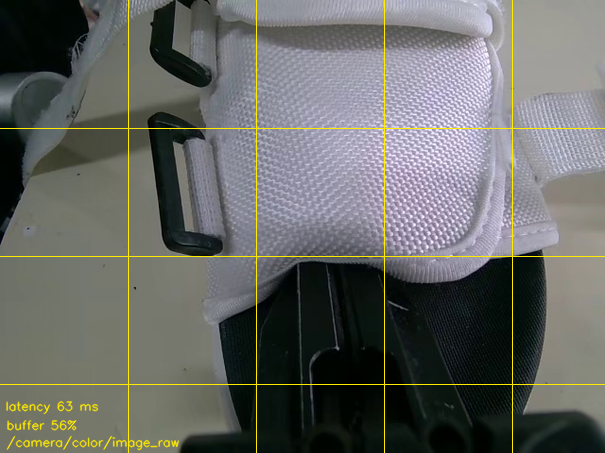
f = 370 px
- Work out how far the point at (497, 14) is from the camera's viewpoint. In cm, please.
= 11.1
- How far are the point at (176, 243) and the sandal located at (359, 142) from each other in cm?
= 4.6
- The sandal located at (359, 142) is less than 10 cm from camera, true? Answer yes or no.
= Yes.
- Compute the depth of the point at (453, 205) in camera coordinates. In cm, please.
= 8.4
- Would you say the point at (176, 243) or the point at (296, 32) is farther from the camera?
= point at (296, 32)
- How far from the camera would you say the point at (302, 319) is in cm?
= 6.4
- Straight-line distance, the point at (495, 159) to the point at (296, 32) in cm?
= 6.2
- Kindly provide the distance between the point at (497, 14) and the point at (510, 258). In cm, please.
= 7.5
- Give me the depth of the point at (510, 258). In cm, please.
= 9.7
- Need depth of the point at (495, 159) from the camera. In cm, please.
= 9.5
